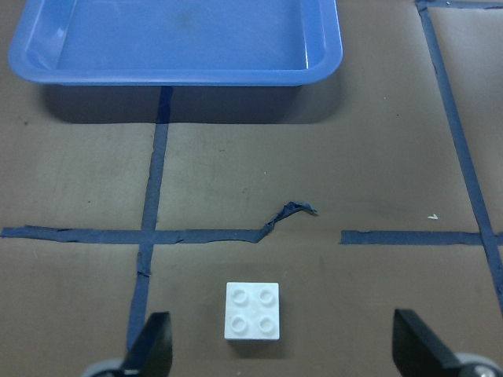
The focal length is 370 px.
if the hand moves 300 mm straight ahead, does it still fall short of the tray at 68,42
No

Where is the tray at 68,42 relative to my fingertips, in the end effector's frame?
It's 177 mm left, 170 mm up and 179 mm forward.

